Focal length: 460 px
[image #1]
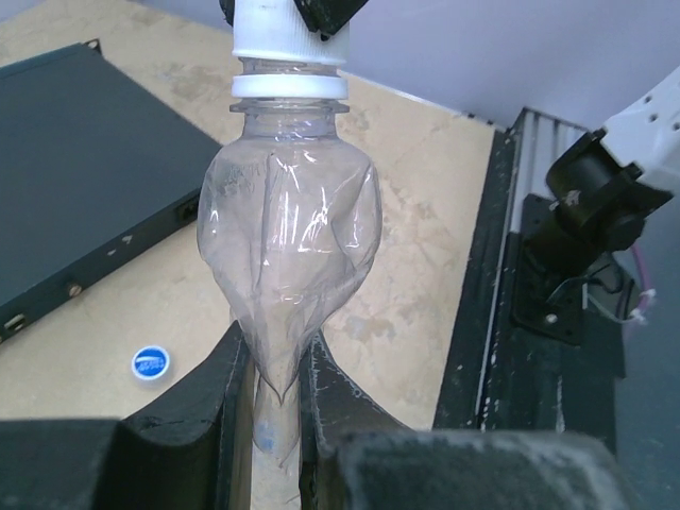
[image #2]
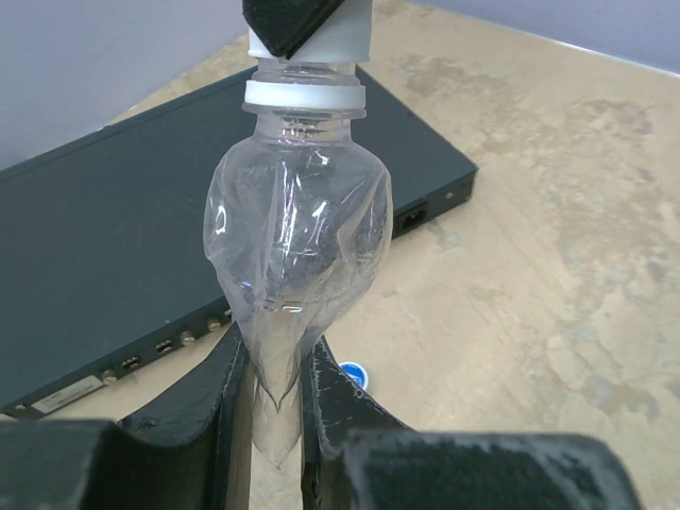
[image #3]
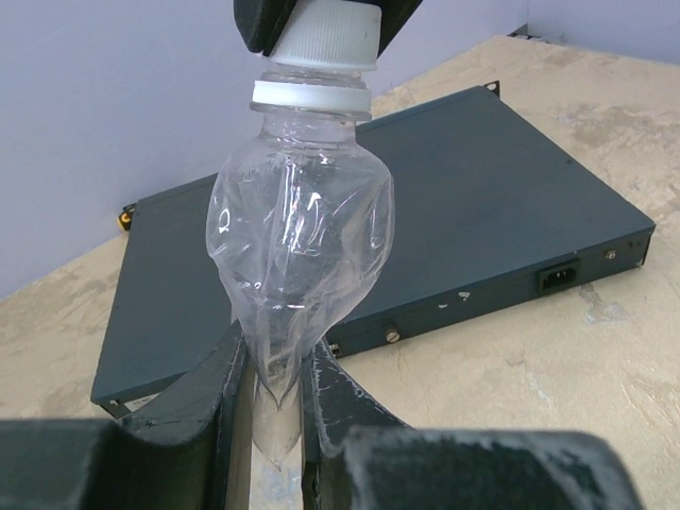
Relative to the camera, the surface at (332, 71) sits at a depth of 10.9 centimetres.
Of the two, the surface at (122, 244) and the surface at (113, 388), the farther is the surface at (122, 244).
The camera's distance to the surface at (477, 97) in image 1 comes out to 72.2 centimetres.
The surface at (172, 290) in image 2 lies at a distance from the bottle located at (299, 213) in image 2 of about 29.2 centimetres.
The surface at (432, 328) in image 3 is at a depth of 37.0 centimetres.
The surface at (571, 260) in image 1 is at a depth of 47.2 centimetres.
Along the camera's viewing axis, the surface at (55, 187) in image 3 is 52.6 centimetres out.
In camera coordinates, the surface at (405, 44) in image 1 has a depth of 69.4 centimetres.
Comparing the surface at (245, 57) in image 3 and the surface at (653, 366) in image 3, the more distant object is the surface at (245, 57) in image 3.
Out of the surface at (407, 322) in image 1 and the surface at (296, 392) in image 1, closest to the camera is the surface at (296, 392) in image 1.
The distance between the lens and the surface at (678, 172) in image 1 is 38.0 centimetres.
